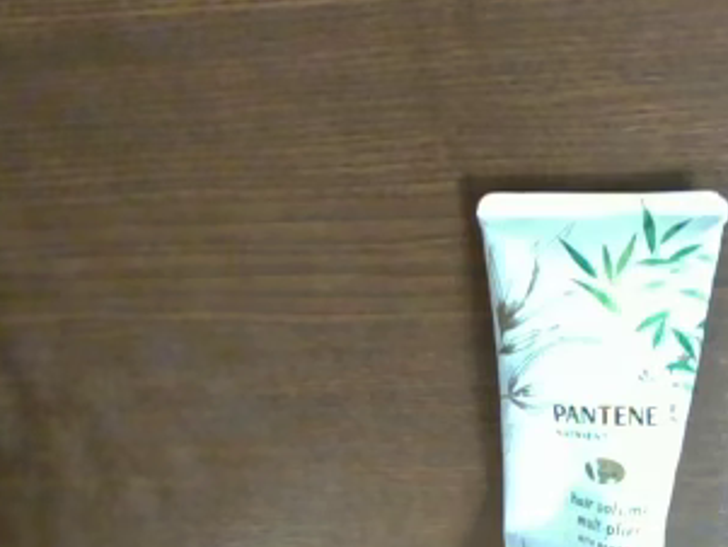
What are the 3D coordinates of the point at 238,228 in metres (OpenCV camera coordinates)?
(-0.042, -0.015, 0.276)

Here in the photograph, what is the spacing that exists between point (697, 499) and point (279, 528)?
149mm

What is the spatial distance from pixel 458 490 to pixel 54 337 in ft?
0.506

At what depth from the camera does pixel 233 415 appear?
0.929ft

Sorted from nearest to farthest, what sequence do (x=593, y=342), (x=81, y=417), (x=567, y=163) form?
(x=593, y=342) → (x=567, y=163) → (x=81, y=417)

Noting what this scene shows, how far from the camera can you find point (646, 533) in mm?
220

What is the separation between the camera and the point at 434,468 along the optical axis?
271mm

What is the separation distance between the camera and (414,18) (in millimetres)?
258

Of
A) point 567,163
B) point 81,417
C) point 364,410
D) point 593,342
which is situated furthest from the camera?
point 81,417

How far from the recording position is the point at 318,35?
26.4 cm

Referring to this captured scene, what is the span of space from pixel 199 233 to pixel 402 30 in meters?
0.096

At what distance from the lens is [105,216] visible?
0.284 metres

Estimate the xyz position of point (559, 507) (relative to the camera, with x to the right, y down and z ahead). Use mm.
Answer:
(61, 72, 233)

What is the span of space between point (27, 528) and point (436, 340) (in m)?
0.172

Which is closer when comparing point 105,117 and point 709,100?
point 709,100

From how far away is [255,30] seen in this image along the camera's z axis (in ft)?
0.879

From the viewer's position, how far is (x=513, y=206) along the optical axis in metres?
0.247

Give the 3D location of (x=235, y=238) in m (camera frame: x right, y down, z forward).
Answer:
(-0.043, -0.011, 0.276)

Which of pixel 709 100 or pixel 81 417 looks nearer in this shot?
pixel 709 100

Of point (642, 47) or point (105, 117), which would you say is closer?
point (642, 47)

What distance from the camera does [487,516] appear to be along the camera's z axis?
269 mm

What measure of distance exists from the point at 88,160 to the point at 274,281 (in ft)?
0.249

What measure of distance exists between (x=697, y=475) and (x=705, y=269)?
75mm
